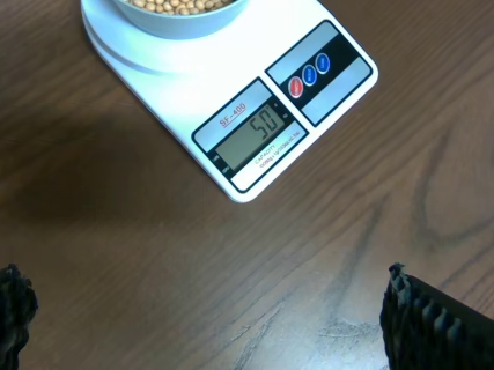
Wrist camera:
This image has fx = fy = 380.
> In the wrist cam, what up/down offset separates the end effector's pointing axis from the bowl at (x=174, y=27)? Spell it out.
Up: five centimetres.
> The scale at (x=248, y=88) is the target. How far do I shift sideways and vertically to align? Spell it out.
Right: three centimetres / up: zero centimetres.
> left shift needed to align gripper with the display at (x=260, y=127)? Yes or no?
No.
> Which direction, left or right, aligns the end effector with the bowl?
Left.
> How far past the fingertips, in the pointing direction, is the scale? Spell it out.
Twenty centimetres.
